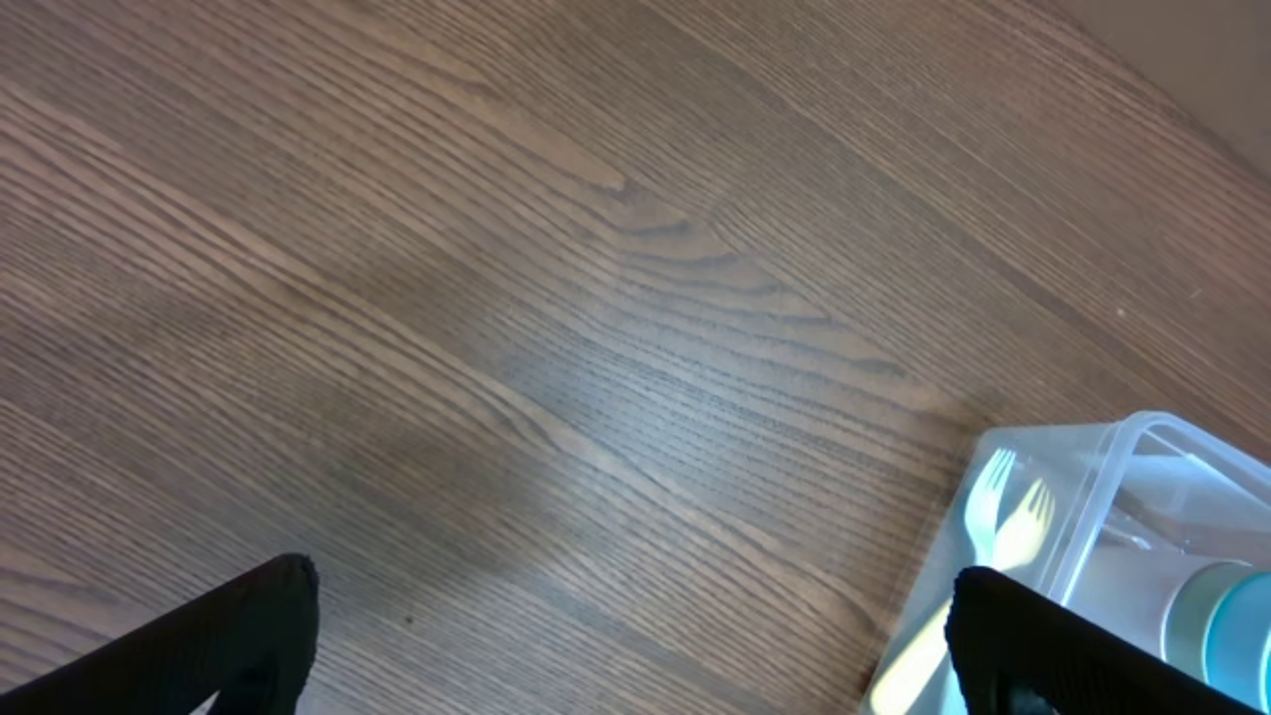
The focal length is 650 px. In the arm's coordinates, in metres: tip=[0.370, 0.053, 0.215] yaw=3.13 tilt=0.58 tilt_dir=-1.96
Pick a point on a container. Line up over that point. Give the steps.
Container: pixel (1158, 493)
Where the gripper would land: (527, 464)
Offset right in the image ~ 0.334 m
Offset up in the image ~ -0.015 m
Image right, in the arm's axes = (cos(yaw), sin(yaw)) = (cos(3.13), sin(3.13)) = (-1.000, 0.012)
Image up, in the arm's axes = (-sin(yaw), cos(yaw)) = (-0.012, -1.000)
Move = offset right * image right + offset up * image up = 0.334 * (-1.000, 0.012) + (-0.015) * (-0.012, -1.000) = (-0.334, 0.019) m
New position = tip + move = (0.370, 0.053) + (-0.334, 0.019) = (0.036, 0.072) m
Length of the move = sqrt((-0.334)**2 + 0.019**2) = 0.335 m
Already lined up (within 0.02 m)? 0.335 >= 0.02, so no
